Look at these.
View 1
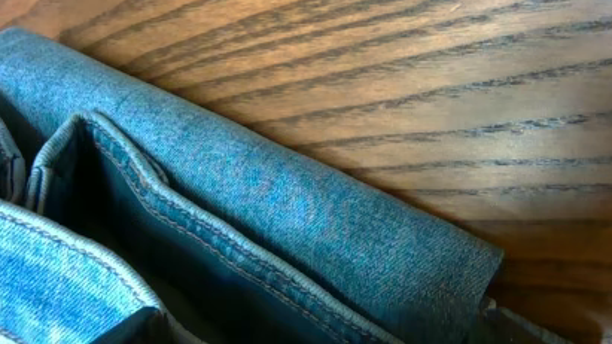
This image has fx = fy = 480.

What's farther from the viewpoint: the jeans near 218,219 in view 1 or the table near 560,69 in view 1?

the jeans

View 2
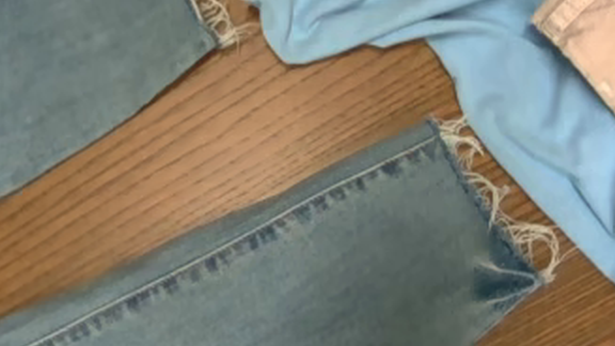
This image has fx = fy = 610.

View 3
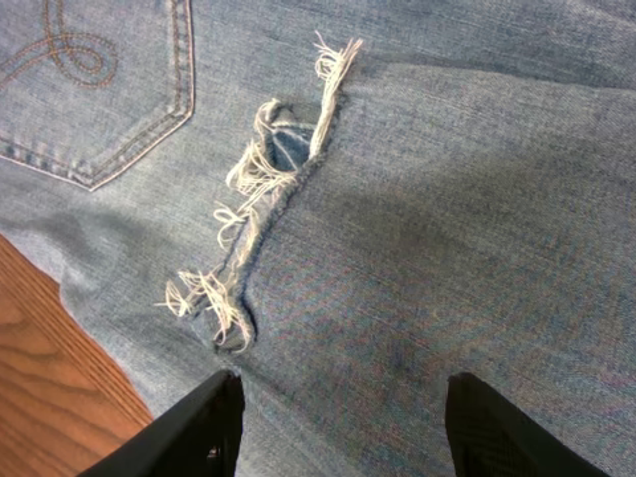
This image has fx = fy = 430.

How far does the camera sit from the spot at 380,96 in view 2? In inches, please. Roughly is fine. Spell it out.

fifteen inches

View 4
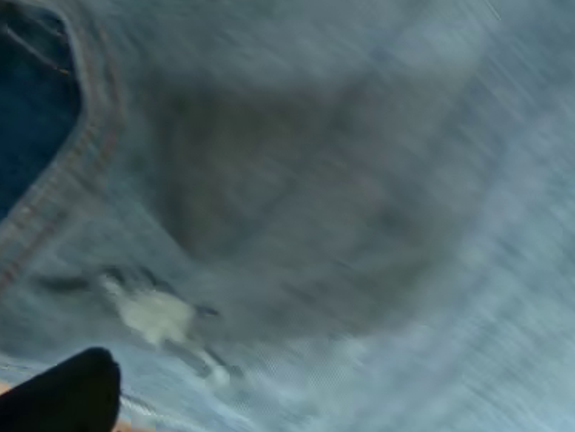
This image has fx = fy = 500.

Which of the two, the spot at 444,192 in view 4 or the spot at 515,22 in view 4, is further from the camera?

the spot at 444,192 in view 4

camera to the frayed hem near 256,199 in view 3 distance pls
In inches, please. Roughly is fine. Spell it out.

seven inches

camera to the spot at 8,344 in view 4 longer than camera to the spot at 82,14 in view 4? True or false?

true

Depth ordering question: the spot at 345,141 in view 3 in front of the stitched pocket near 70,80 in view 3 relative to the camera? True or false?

true

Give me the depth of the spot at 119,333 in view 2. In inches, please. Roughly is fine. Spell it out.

fourteen inches

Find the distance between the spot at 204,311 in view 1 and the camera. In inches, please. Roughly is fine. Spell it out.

five inches

